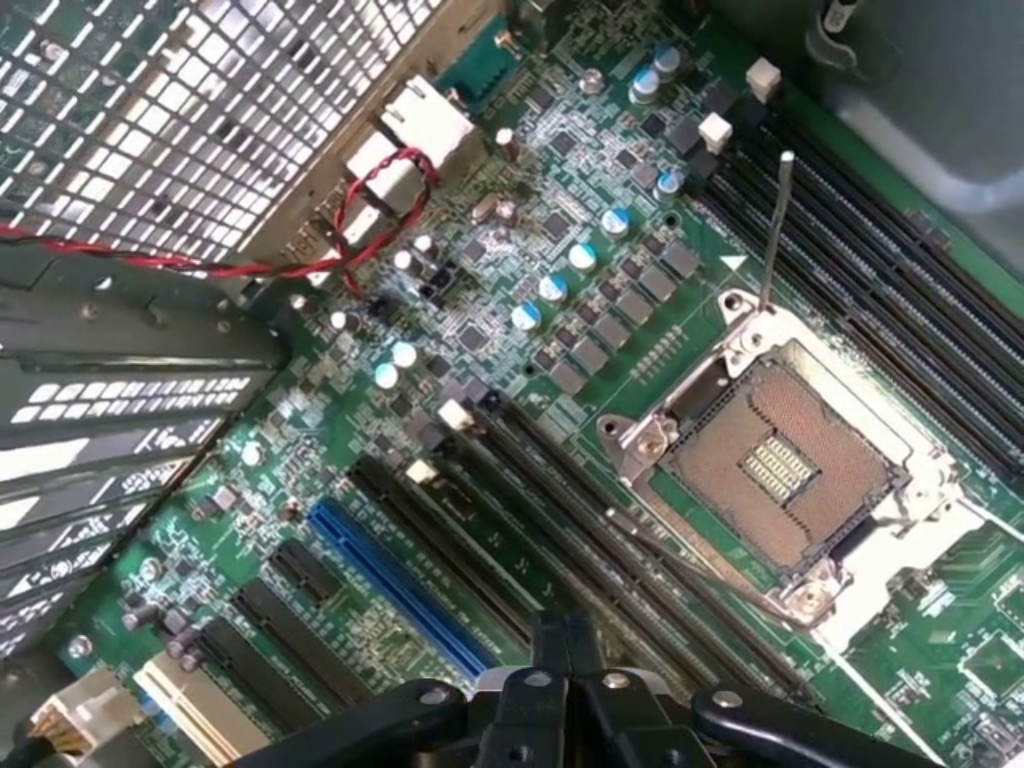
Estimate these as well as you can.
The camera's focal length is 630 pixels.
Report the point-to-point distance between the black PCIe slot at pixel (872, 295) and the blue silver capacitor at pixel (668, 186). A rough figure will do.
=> ~7 centimetres.
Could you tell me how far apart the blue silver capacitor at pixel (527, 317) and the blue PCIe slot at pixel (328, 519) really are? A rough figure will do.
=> ~9 centimetres.
